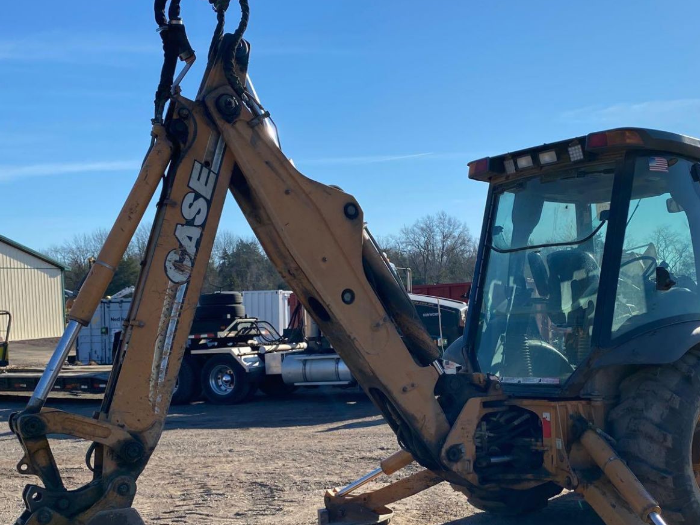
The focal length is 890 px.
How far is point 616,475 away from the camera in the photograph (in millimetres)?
4983

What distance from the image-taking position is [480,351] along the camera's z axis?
6223 millimetres

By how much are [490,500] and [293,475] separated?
303 centimetres

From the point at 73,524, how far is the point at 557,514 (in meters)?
4.09

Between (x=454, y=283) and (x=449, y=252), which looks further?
(x=449, y=252)

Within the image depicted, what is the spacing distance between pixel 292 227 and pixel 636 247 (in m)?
2.34

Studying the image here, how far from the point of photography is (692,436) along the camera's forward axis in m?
5.31

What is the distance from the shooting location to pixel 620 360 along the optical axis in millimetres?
5360

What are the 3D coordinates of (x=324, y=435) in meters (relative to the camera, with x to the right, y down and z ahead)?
(-0.34, 2.31, 11.82)

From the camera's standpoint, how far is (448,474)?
17.7 feet

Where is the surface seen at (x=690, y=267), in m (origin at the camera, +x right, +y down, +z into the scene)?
(2.35, 0.03, 5.98)

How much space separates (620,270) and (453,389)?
134 centimetres

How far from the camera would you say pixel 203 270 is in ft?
14.7

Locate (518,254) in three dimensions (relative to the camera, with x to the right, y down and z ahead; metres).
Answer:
(1.18, -0.06, 6.18)

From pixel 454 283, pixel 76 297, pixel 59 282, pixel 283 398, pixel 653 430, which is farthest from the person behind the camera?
pixel 59 282

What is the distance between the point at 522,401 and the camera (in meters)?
5.45

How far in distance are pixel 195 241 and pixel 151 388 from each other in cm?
76

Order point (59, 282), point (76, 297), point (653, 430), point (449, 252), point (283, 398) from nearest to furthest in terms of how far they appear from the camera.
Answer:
point (76, 297), point (653, 430), point (283, 398), point (59, 282), point (449, 252)

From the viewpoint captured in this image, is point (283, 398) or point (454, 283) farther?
point (454, 283)

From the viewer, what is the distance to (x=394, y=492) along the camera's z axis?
6512 millimetres

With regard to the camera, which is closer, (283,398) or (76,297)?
(76,297)

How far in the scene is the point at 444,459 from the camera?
17.1 ft

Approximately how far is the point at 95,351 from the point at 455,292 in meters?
9.98
